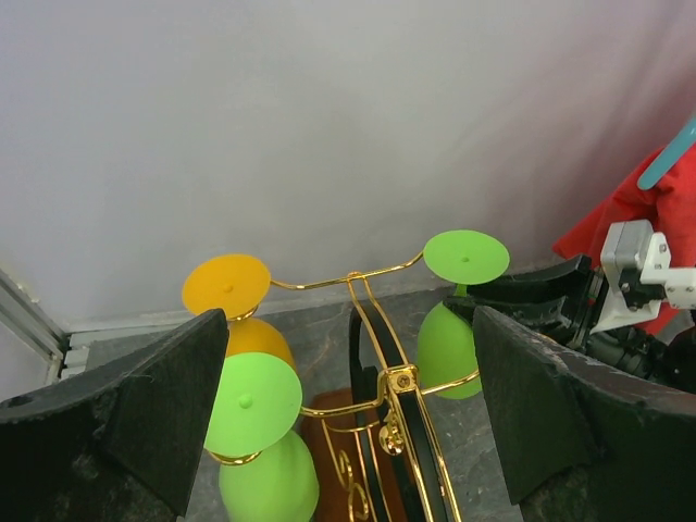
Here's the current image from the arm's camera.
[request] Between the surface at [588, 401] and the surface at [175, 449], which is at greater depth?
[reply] The surface at [175, 449]
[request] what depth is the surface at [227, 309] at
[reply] 35 centimeters
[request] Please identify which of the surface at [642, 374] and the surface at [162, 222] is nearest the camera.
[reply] The surface at [642, 374]
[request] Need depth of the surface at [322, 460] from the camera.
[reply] 49 centimeters
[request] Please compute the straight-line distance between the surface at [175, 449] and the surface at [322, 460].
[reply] 43 centimeters
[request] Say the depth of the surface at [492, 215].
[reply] 59 centimeters
